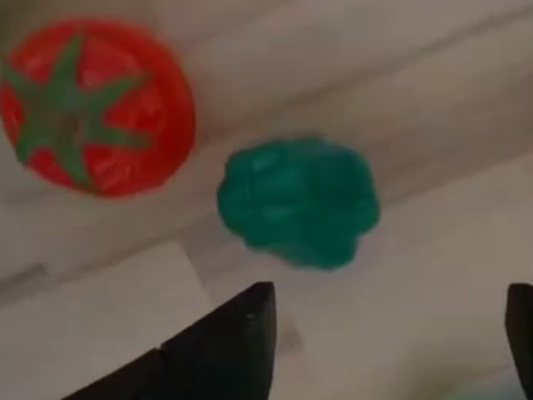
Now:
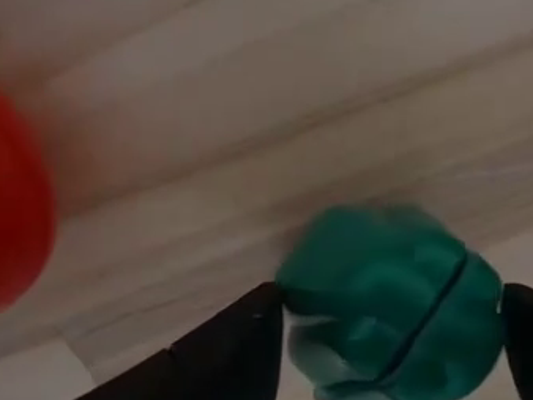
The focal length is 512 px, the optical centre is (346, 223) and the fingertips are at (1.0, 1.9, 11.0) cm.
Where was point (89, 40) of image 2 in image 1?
[214, 28]
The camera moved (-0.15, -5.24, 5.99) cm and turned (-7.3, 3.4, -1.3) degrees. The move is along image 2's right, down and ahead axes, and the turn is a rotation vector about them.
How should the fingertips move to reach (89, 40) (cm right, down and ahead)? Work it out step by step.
Same point in image 1: (214, 28)
Lens distortion: small
Without the rotation = (214, 28) rotated by (7.3, -3.4, 1.3) degrees = (177, -59)
Parallax in y = -59 - 40 = -99 px
Pixels from centre = -59 - 223 = -282 px
Depth = (focal length * move down - pixels from centre * move ahead) / parallax = (512 * (-5.24) - (-282) * 5.99) / (-99) = (-2682.88 - (-1689.18)) / (-99) = -993.7 / (-99) = 10.0 cm
Right of the camera = (x - centre x) * depth / focal length = (89 - 346) * 10.0 / 512 = -5.0 cm
Down from the camera = (y - centre y) * depth / focal length = (40 - 223) * 10.0 / 512 = -3.6 cm
From the fingertips = (right, down, depth) - fingertips = (-5.0, -3.6, 10.0) - (1.0, 1.9, 11.0) = (-6.0, -5.5, -1.0) cm
Between the fingers? no
